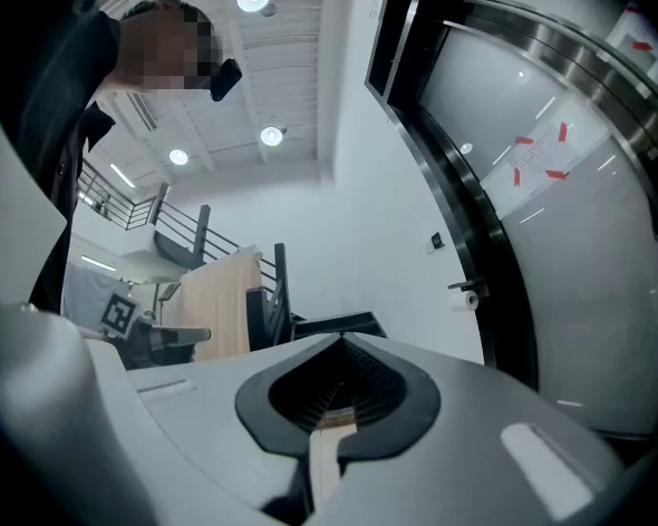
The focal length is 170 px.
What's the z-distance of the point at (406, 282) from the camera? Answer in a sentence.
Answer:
The point at (406, 282) sits 143.3cm from the camera.
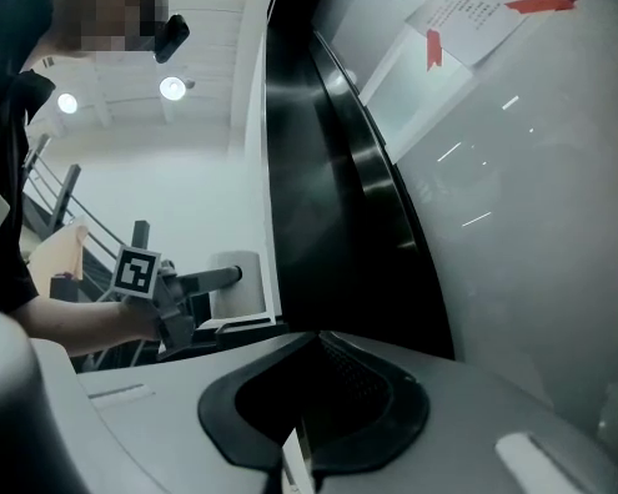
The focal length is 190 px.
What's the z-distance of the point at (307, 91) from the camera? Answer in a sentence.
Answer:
The point at (307, 91) sits 49.7cm from the camera.
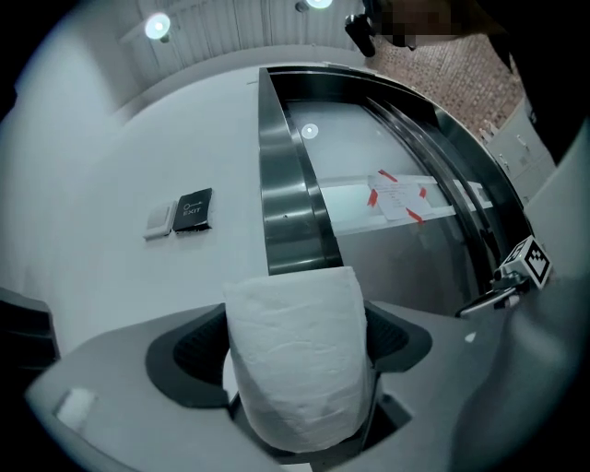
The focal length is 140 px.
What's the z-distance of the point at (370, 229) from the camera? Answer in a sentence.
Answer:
The point at (370, 229) sits 44.0cm from the camera.
